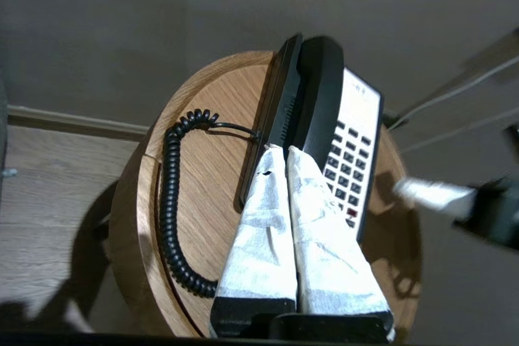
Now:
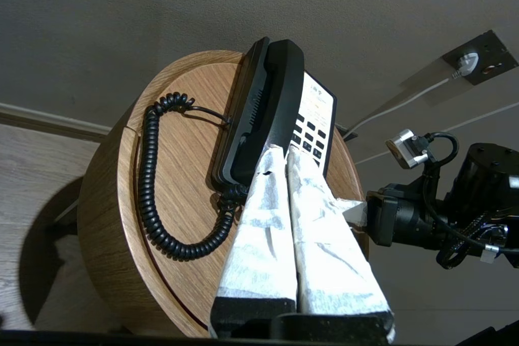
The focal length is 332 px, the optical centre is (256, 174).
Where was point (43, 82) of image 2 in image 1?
[77, 90]
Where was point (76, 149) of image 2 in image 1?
[116, 149]
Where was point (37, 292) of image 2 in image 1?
[87, 290]
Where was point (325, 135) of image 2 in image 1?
[370, 141]
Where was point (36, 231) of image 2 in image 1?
[83, 232]
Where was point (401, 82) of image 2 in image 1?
[462, 63]
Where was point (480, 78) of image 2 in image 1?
out of view
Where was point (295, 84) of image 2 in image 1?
[333, 86]
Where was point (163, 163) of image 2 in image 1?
[187, 190]
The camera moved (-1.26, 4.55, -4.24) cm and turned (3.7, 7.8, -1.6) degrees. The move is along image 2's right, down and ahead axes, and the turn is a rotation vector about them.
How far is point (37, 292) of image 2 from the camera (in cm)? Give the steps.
Match in image 1: (87, 290)
Lens distortion: small
With the camera's turn undone = (87, 290) rotated by (-3.7, -7.8, 1.6) degrees = (16, 320)
Shift in y = 320 - 292 = 28 px
Pixels from centre = 320 - 174 = 146 px
Depth = (focal length * move down - pixels from centre * move ahead) / shift = (332 * 4.55 - 146 * (-4.24)) / 28 = (1510.6 - (-619.04)) / 28 = 2129.64 / 28 = 76.1 cm
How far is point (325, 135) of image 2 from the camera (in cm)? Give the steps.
Match in image 1: (370, 141)
Lens distortion: small
With the camera's turn undone = (370, 141) rotated by (-3.7, -7.8, 1.6) degrees = (322, 166)
Shift in y = 166 - 135 = 31 px
Pixels from centre = 166 - 174 = -8 px
Depth = (focal length * move down - pixels from centre * move ahead) / shift = (332 * 4.55 - (-8) * (-4.24)) / 31 = (1510.6 - 33.92) / 31 = 1476.68 / 31 = 47.6 cm
